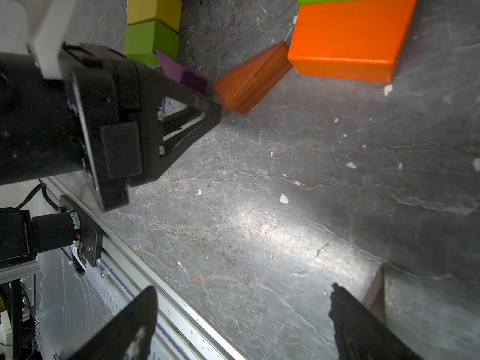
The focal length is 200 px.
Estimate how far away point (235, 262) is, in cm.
20.1
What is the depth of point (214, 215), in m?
0.212
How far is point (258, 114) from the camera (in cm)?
17.8
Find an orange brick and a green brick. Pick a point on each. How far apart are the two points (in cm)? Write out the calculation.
Orange brick: at (349, 36), depth ≈ 11.1 cm
Green brick: at (149, 35), depth ≈ 20.9 cm
Difference in the image plane ≈ 17.1 cm
Depth difference = 20.9 − 11.1 = 9.8 cm
Distance = √(difference in the image plane² + depth difference²) = √(17.1² + 9.8²) = 19.7 cm
